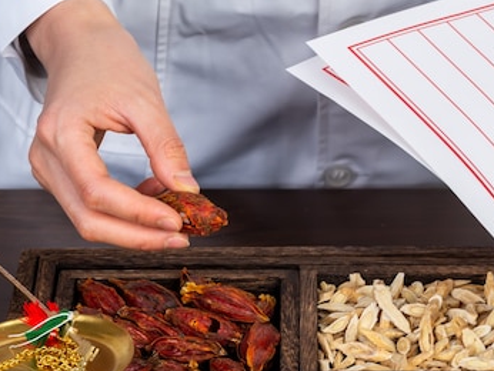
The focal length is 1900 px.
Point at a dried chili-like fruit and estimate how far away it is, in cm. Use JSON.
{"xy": [222, 298], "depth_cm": 97.6}
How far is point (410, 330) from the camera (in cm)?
97.9
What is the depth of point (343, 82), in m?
0.988
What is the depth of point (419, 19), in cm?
102.5
